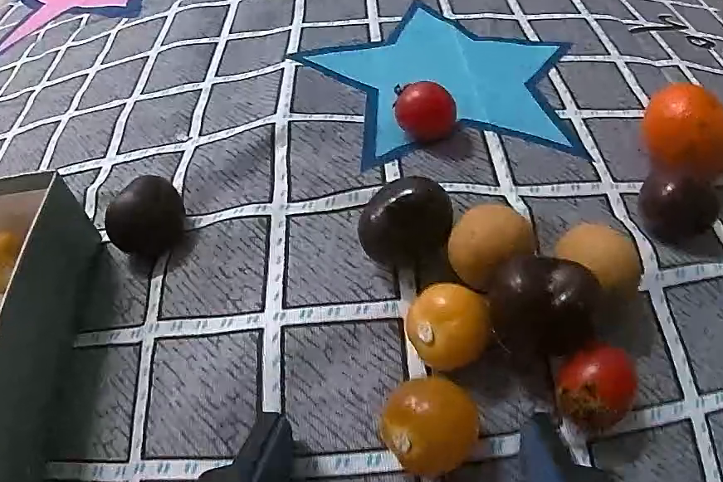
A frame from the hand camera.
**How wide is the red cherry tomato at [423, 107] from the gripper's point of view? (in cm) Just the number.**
2.3

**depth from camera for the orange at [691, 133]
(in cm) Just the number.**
15.4

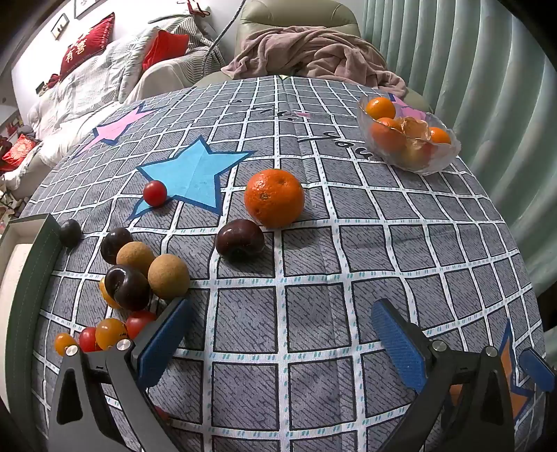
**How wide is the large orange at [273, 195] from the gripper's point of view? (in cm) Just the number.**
3.7

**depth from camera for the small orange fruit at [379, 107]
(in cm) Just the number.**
18.8

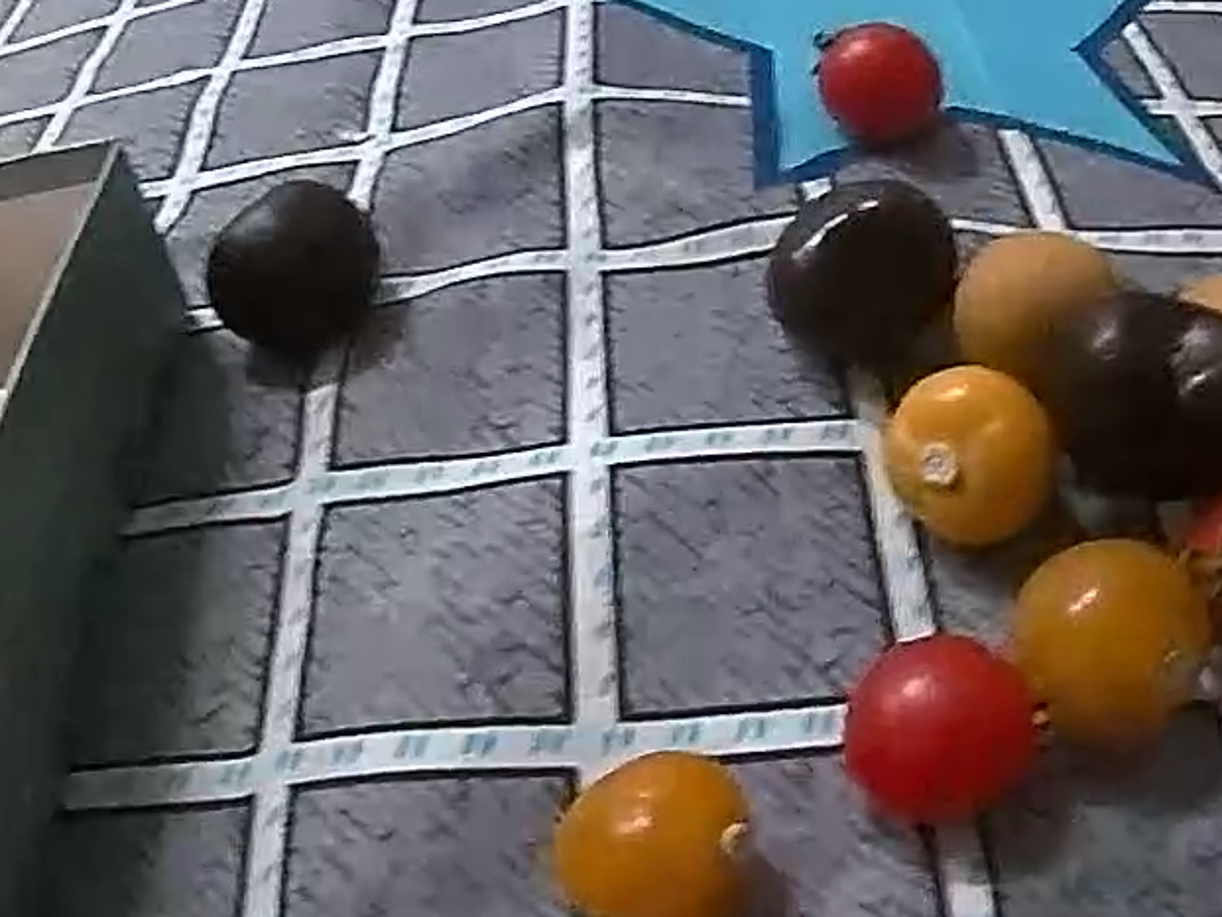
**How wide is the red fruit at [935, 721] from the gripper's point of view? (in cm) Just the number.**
2.1

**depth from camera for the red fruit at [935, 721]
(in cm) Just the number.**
12.5

